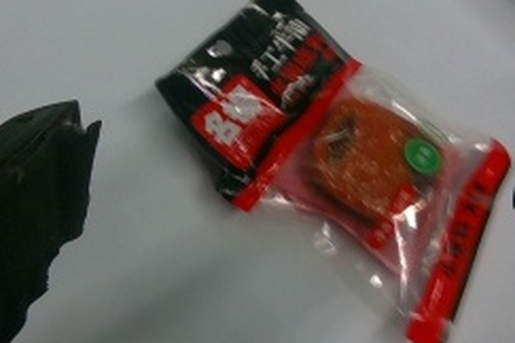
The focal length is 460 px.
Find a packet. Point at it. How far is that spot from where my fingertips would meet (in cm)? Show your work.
Where the fingertips would meet: at (297, 136), depth ≈ 11.4 cm
Packet: at (323, 142), depth ≈ 20.5 cm
Ahead = object depth − fingertip depth = 20.5 − 11.4 = 9.1 cm
Right of the fingertips ≈ 1.9 cm
Down from the fingertips ≈ 0.9 cm
Distance = √(ahead² + right² + down²) = √(9.1² + 1.9² + 0.9²) = 9.3 cm
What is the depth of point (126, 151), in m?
0.209
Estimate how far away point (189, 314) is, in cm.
17.9
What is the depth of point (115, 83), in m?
0.226
